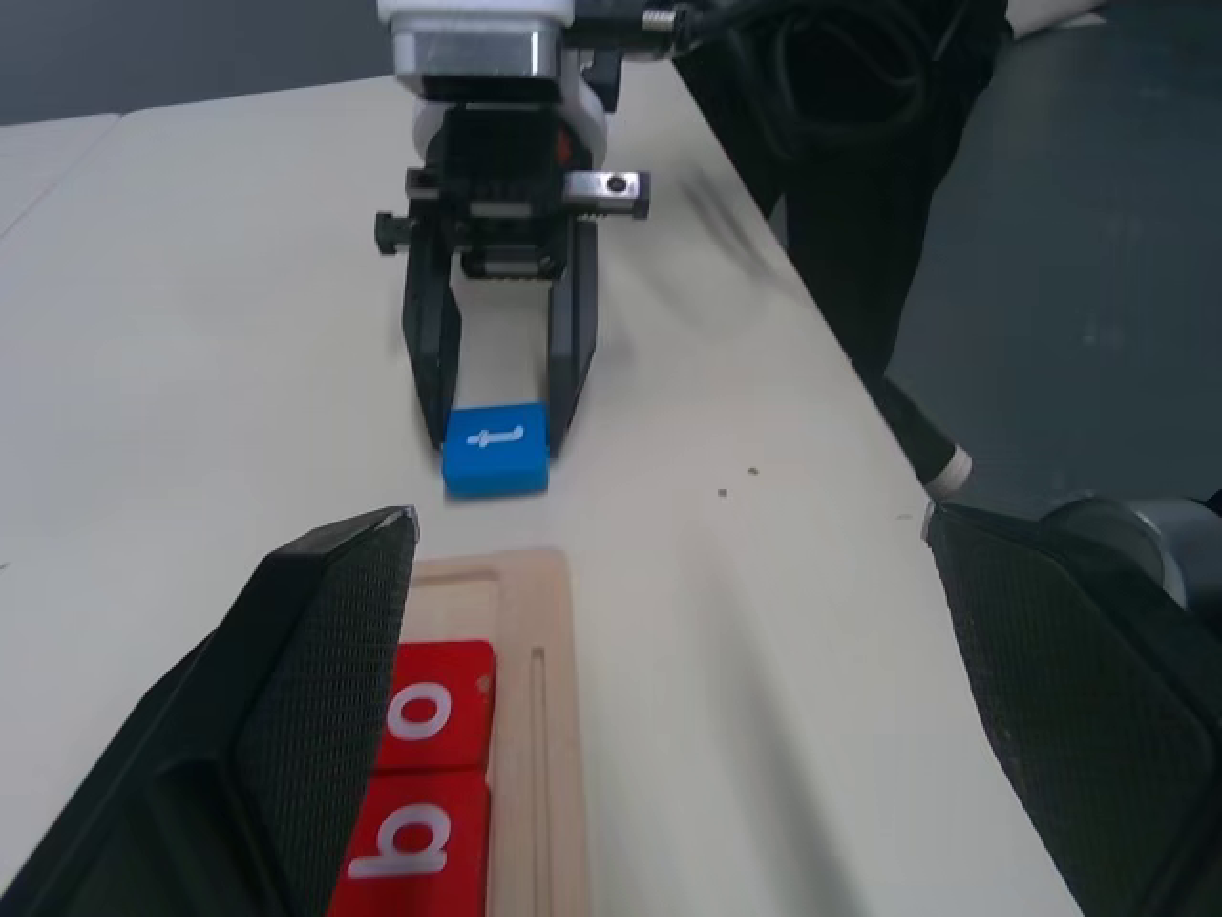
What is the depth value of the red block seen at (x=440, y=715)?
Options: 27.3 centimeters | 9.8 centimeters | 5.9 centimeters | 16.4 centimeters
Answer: 16.4 centimeters
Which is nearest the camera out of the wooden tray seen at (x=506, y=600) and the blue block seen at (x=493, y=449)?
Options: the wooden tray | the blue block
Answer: the wooden tray
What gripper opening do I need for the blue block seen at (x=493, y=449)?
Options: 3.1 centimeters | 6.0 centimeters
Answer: 3.1 centimeters
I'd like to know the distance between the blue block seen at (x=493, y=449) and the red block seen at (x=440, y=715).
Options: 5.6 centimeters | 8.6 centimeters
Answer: 8.6 centimeters
